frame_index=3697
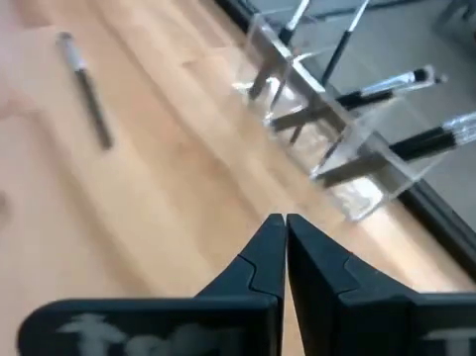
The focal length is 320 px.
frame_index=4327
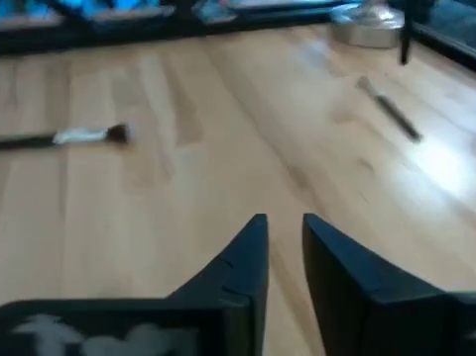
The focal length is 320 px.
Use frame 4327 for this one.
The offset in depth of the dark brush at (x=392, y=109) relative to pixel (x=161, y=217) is 4.3 in.
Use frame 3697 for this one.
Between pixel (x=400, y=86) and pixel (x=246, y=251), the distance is 9.1 in.
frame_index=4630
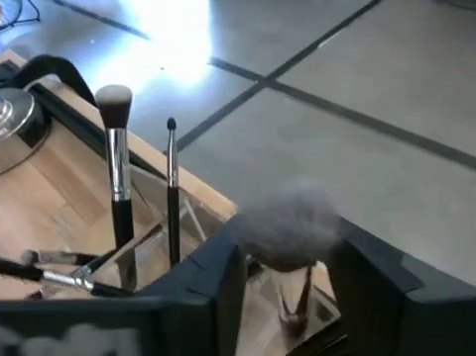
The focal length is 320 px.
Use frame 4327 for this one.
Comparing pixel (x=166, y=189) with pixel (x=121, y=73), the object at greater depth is pixel (x=121, y=73).
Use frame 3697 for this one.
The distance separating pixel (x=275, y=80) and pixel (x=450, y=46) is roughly 107.3 in.
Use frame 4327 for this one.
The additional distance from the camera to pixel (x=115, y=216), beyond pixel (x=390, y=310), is 8.1 in.
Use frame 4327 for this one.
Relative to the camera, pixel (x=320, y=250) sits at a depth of 3.3 in.
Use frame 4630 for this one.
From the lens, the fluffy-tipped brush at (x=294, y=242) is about 3.1 in away.
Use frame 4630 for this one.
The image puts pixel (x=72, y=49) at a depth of 101.4 in.
